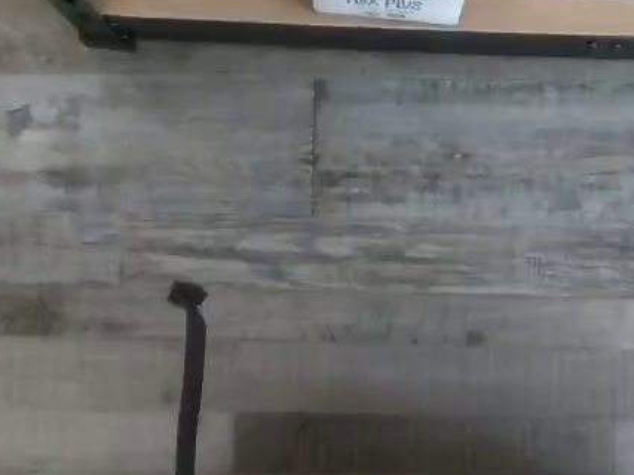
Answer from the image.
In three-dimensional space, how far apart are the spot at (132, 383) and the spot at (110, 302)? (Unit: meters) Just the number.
0.079

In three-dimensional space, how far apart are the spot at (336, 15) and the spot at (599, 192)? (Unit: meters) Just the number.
0.293

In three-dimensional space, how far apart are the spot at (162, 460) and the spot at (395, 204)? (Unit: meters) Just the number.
0.321

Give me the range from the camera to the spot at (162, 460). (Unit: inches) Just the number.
33.0

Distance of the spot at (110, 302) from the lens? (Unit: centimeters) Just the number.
85.2

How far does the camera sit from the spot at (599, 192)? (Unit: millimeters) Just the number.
825

